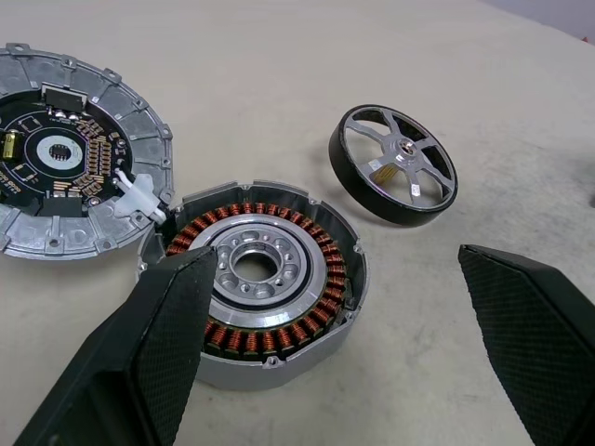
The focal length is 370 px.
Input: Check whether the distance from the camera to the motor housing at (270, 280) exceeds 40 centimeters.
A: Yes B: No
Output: B: No
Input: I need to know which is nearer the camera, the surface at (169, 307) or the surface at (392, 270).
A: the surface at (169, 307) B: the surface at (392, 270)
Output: A: the surface at (169, 307)
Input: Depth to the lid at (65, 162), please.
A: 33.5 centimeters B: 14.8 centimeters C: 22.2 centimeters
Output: B: 14.8 centimeters
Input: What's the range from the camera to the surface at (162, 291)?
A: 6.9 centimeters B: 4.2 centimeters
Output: A: 6.9 centimeters
